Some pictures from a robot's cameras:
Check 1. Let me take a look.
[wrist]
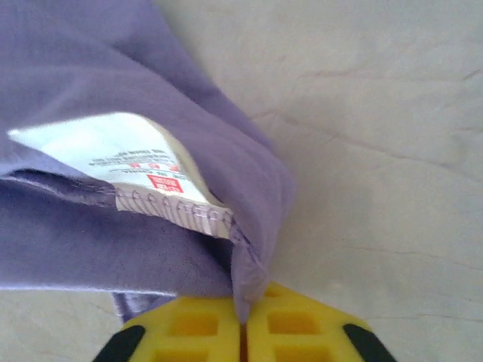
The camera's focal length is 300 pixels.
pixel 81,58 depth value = 10.1cm
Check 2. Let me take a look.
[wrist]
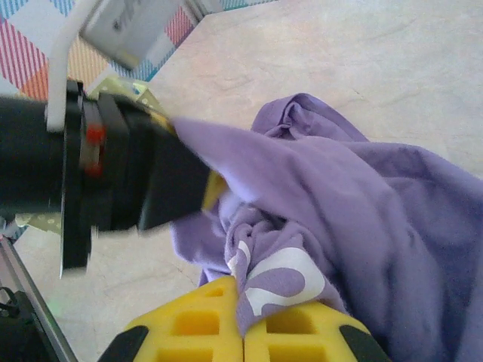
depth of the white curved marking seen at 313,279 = 7.2cm
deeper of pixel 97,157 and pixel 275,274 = Pixel 97,157
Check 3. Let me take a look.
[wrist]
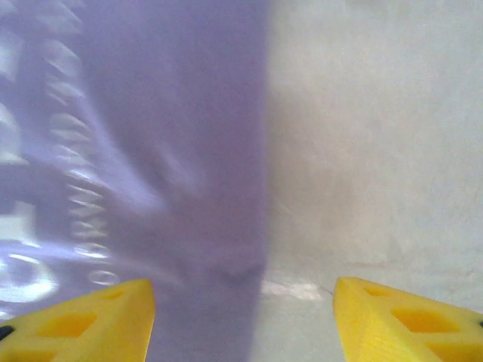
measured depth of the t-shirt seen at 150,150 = 12.3cm
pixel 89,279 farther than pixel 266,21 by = 2.4cm
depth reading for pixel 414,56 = 10.8cm
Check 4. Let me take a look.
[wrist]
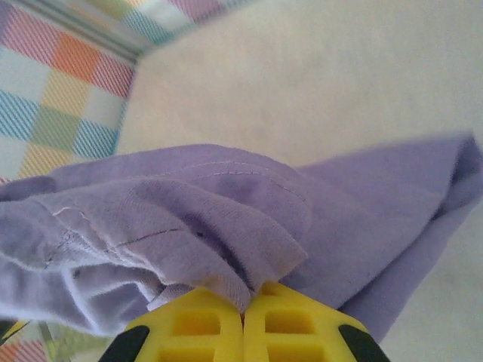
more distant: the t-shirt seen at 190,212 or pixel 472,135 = Pixel 472,135
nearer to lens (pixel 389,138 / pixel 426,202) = Pixel 426,202
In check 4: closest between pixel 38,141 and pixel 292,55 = Pixel 292,55
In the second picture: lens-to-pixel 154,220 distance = 15.4cm
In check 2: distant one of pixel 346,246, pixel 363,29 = Pixel 363,29
